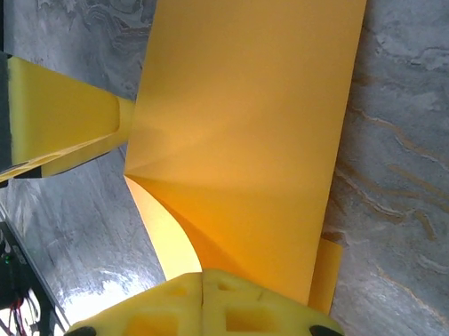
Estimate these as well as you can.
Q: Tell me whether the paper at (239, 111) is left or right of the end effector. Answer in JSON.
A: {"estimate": "right"}
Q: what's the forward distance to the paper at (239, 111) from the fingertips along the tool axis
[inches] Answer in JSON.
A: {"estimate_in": 2.2}
